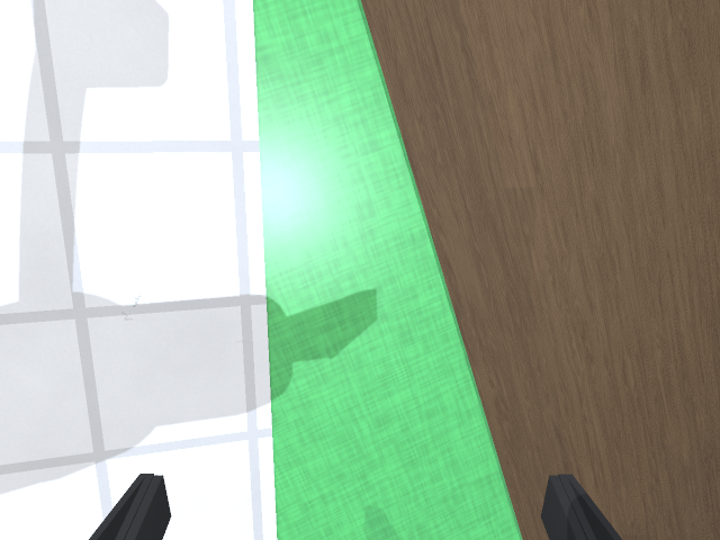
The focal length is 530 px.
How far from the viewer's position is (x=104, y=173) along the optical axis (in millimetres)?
172

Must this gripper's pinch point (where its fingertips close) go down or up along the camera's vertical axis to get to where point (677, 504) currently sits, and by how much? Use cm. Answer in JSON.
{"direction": "down", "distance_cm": 65.8}

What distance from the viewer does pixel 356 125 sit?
0.190 m

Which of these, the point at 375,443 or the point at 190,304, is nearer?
the point at 190,304

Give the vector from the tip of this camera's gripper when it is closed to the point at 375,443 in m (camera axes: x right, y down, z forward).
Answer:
(0.007, 0.026, 0.112)

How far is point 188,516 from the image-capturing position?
0.687 feet

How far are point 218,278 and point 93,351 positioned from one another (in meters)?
0.050

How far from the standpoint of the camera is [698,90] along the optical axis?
1.261 meters

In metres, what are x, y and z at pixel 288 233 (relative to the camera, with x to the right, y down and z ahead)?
(-0.026, -0.013, 0.193)

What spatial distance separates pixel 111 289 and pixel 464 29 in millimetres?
1069

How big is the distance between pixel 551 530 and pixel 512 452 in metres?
1.386

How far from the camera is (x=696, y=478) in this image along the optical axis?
1587 millimetres

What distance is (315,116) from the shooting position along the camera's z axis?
186 millimetres

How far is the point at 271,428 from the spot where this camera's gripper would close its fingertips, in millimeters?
104

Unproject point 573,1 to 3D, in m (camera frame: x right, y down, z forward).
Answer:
(0.453, -0.571, 1.126)

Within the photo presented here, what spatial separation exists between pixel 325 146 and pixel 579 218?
1200 millimetres

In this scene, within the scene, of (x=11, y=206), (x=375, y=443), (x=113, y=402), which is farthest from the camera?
(x=375, y=443)

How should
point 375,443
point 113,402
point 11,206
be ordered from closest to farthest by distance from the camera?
point 11,206 → point 113,402 → point 375,443

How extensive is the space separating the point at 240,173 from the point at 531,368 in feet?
4.169

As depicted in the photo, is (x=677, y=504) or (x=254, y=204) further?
(x=677, y=504)

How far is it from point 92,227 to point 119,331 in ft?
0.122

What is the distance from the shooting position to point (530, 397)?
1351 mm

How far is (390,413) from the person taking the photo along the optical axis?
22.3 cm

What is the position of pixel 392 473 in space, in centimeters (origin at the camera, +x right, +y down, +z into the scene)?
(1.4, 8.8, 23.1)

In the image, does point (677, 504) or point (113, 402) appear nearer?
point (113, 402)

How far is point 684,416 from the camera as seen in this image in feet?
4.958
